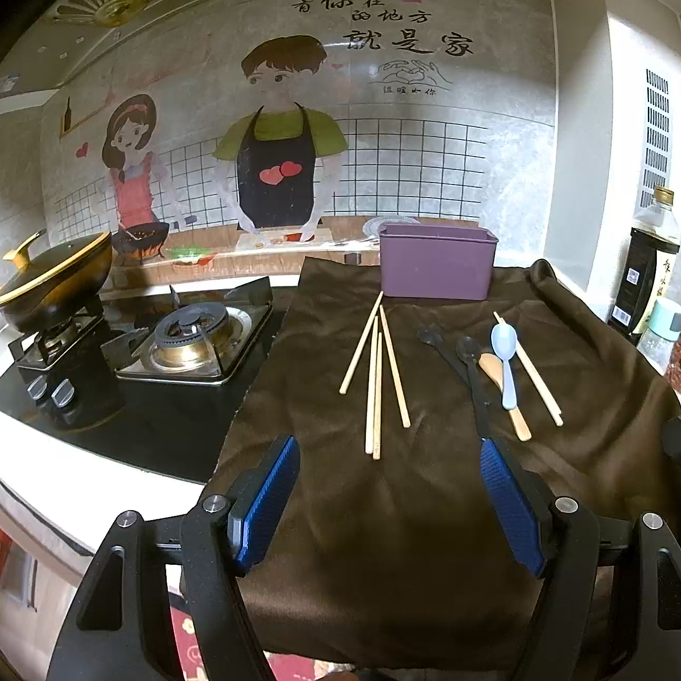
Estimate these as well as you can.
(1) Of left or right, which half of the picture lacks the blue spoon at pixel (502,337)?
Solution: Left
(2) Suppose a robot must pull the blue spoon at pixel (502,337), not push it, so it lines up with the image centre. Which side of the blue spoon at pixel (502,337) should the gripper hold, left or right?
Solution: Left
